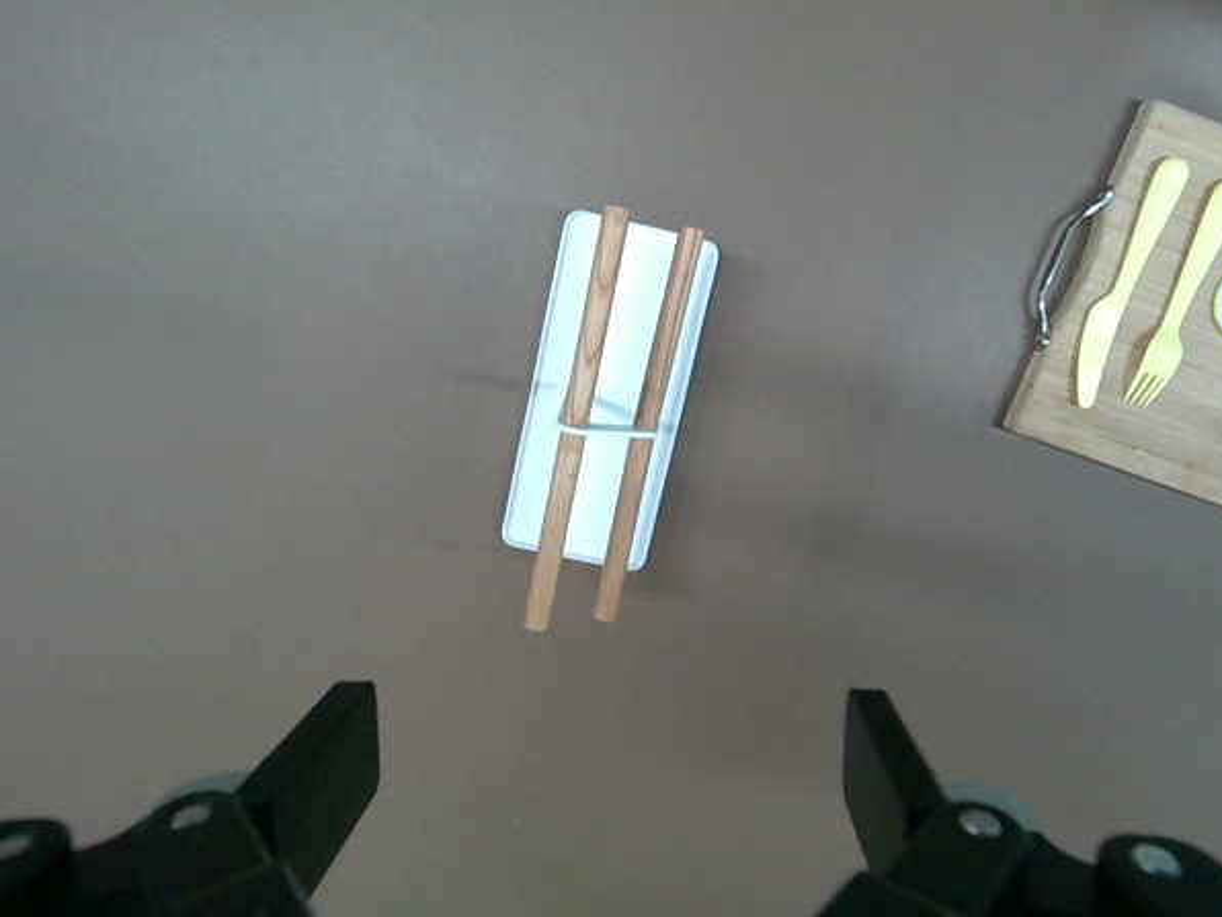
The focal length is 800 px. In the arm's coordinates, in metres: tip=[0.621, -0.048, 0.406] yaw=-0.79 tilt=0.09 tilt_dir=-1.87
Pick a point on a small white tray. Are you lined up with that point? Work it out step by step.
Small white tray: at (618, 396)
Spot straight below the gripper: (623, 433)
Error right in the image ≈ -0.003 m
Error up in the image ≈ 0.021 m
Image right, in the arm's axes = (cos(yaw), sin(yaw)) = (cos(-0.79), sin(-0.79)) = (0.704, -0.710)
Image up, in the arm's axes = (-sin(yaw), cos(yaw)) = (0.710, 0.704)
Move = error right × image right + error up × image up = -0.003 × (0.704, -0.710) + 0.021 × (0.710, 0.704) = (0.013, 0.017) m
Goal = tip + move = (0.621, -0.048) + (0.013, 0.017) = (0.634, -0.031) m
Length of the move = √(0.013² + 0.017²) = 0.021 m
Lined up (within 0.02 m)? 0.021 ≥ 0.02, so no
